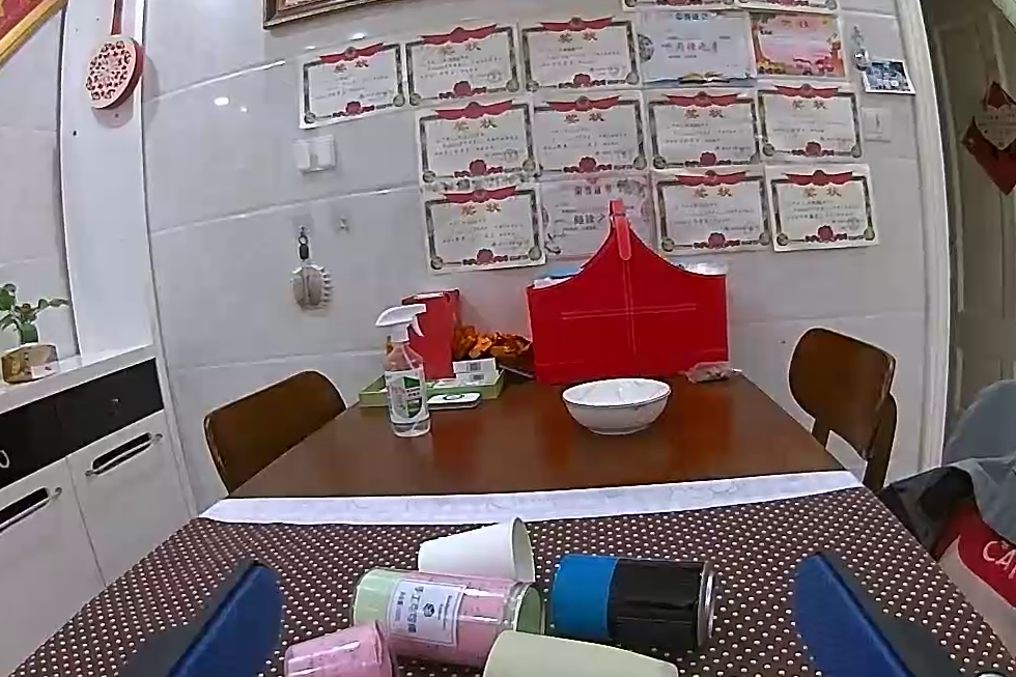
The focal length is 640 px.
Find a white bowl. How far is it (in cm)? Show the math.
Location: (605, 405)
Edge pixels: (568, 408), (666, 404)
Span in the image = √((666 − 568)² + (408 − 404)²) = 98 px
Actual span ≈ 15.0 cm
Depth = focal length × actual span / span in the image = 640 × 15.0 / 98 = 98.0 cm
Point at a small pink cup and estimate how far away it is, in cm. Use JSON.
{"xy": [346, 672], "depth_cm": 36.5}
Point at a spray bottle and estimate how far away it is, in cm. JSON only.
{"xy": [404, 372], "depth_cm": 105.0}
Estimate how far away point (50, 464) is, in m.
1.150
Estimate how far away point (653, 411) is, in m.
0.959
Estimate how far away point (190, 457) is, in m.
1.696
